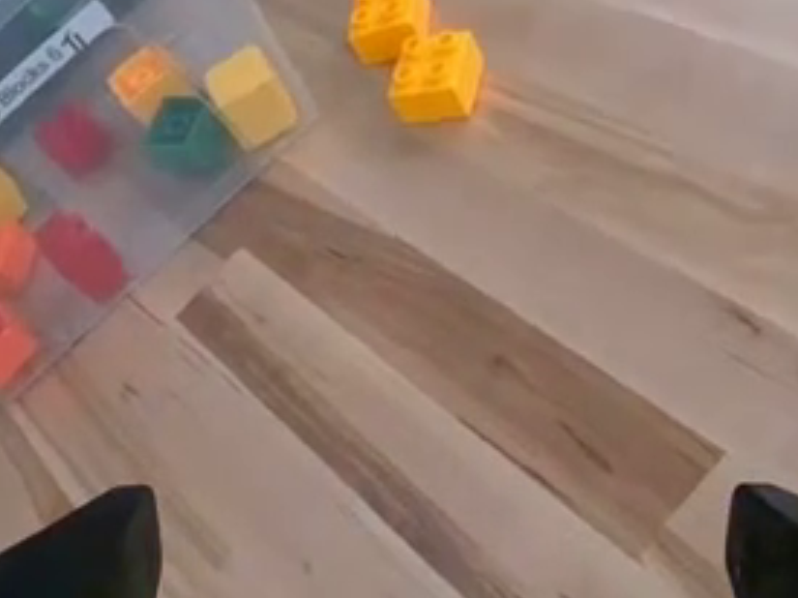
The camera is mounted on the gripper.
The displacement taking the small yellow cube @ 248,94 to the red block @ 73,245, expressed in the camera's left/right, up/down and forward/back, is 7.6 centimetres left, 6.6 centimetres down and 0.0 centimetres back.
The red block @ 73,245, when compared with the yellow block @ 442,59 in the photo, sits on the left.
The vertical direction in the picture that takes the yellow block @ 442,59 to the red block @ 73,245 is down.
